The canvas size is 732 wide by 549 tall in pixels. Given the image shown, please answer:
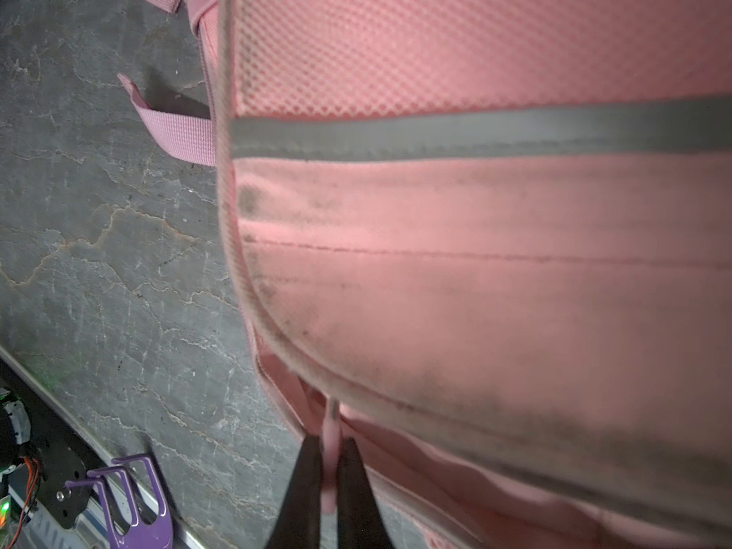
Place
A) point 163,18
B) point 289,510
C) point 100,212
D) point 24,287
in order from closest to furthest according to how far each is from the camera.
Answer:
point 289,510, point 163,18, point 100,212, point 24,287

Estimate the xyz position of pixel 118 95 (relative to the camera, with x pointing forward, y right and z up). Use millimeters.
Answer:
(205, -180, 121)

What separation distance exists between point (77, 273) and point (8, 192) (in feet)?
0.36

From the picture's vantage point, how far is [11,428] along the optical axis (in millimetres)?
228

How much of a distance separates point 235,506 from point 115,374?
13.3 cm

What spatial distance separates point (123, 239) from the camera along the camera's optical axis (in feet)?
0.70

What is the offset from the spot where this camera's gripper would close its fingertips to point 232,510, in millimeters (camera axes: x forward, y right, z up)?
(110, -84, -103)

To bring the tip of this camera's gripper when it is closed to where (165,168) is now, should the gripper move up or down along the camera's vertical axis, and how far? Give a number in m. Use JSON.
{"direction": "up", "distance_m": 0.119}

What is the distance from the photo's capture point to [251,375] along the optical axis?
0.19 m

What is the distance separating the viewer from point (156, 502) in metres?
0.22

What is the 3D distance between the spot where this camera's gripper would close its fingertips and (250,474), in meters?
0.14

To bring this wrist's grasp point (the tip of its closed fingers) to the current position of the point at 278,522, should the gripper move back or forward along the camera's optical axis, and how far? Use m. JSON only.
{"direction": "back", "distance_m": 0.029}

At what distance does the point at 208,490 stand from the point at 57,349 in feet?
0.58

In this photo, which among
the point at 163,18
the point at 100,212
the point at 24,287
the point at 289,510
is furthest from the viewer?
the point at 24,287

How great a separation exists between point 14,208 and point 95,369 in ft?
0.52

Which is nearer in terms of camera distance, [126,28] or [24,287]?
[126,28]

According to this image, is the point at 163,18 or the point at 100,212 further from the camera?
the point at 100,212

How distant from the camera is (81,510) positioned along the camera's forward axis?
0.23 metres

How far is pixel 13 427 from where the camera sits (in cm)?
23.0

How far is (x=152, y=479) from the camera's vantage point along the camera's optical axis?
0.709ft

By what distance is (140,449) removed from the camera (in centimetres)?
22.2

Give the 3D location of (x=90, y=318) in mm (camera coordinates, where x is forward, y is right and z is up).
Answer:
(226, -223, -33)

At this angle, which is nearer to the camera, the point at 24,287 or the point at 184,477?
the point at 184,477

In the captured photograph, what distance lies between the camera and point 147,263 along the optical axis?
20.9 cm

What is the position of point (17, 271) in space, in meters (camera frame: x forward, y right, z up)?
(0.245, -0.316, 0.002)

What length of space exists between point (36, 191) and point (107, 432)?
19.9 centimetres

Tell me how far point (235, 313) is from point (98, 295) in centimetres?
12.9
